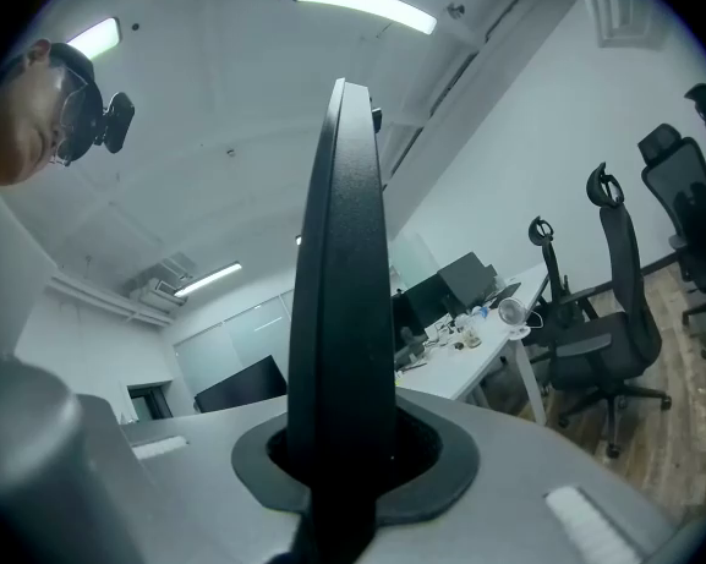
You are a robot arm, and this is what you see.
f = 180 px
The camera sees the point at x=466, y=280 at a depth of 1.39 m.
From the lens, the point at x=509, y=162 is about 1.69 m away.
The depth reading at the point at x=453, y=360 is 0.84 m.
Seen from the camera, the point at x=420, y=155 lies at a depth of 2.89 m.
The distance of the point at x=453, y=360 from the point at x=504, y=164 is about 2.61 m.
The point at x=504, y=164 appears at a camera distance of 1.76 m.
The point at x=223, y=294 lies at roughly 3.21 m from the camera.
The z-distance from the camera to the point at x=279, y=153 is 2.20 m.
